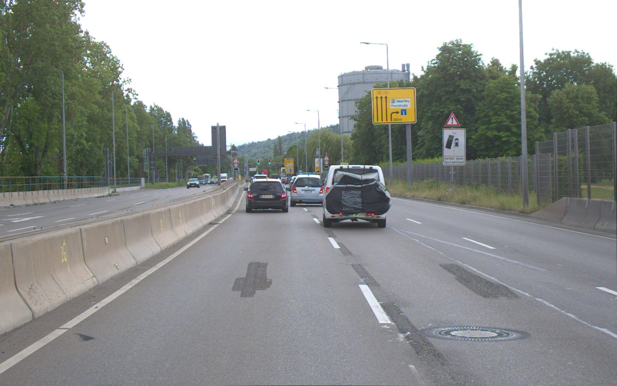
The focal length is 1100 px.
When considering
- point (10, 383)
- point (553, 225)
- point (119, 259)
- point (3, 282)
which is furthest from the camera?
point (553, 225)

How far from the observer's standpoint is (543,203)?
128 ft

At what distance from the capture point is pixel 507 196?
43249 millimetres

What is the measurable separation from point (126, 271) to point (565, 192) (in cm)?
2254

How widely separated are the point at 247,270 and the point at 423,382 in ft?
33.1

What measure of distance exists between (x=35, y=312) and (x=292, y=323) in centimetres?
266

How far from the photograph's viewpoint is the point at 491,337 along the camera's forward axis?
10.7 meters

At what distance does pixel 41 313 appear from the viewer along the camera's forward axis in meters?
11.6

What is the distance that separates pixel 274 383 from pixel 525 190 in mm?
40133

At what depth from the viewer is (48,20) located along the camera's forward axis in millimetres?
74509

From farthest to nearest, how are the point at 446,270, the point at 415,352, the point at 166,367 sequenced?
the point at 446,270
the point at 415,352
the point at 166,367

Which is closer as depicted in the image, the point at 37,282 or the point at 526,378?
the point at 526,378

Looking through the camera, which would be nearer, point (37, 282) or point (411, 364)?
point (411, 364)

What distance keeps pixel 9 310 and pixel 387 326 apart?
3.79 m

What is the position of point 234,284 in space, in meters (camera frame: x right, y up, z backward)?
(-1.03, -1.36, -15.70)

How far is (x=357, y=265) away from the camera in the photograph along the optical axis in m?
19.3

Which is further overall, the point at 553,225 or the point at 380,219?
the point at 553,225

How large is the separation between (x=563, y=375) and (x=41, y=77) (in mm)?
70798

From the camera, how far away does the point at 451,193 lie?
60.3 m

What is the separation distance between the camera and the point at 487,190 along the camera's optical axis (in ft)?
178

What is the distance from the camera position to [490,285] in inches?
627

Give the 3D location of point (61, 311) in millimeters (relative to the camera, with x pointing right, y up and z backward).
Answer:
(-2746, -1367, -12353)

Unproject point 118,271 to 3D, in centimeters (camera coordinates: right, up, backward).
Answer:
(-276, -120, -1618)
